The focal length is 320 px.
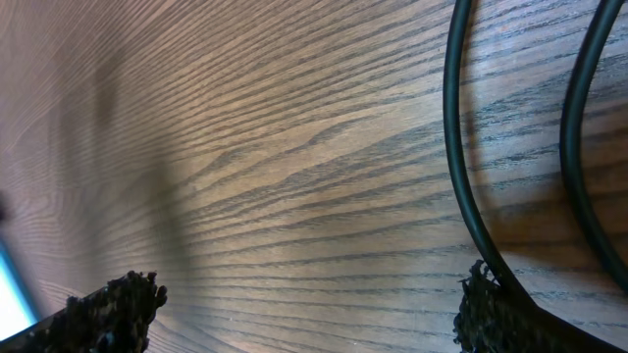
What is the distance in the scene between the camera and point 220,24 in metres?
0.17

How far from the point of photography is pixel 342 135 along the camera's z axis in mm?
138

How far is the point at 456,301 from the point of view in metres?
0.12

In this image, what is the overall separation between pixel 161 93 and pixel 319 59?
12.8 centimetres

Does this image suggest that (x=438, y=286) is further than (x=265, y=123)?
No

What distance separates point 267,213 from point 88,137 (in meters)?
0.23

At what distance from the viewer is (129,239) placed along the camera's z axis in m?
0.28

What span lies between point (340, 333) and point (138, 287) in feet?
0.35

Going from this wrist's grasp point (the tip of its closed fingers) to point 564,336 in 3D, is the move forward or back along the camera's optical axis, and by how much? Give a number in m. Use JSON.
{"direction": "back", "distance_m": 0.035}

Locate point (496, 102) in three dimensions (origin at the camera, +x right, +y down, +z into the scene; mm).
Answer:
(60, -24, 103)

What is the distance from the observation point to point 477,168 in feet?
0.36

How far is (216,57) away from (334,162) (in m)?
0.09

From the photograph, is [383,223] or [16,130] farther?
[16,130]

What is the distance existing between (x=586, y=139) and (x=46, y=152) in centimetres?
48.0

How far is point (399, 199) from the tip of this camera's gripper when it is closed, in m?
0.06

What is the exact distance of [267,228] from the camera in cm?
17.5

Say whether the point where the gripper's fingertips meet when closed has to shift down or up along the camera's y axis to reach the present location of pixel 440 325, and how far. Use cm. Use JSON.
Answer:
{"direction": "down", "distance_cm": 2.5}

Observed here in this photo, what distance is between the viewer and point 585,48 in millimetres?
87

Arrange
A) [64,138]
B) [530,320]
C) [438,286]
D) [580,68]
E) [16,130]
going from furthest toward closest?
[16,130] > [64,138] > [438,286] > [580,68] > [530,320]

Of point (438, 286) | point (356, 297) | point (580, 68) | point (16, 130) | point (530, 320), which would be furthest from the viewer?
point (16, 130)

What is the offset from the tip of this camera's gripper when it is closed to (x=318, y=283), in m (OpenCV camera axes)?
(0.004, 0.020, 0.065)

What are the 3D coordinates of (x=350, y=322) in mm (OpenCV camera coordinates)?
(19, 70, 152)

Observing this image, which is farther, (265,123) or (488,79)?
(265,123)

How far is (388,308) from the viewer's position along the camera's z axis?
13.9cm

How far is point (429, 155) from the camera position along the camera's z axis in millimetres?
118

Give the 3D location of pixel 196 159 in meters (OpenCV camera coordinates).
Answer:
(-0.072, -0.010, 0.202)

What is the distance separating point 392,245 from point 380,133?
47mm
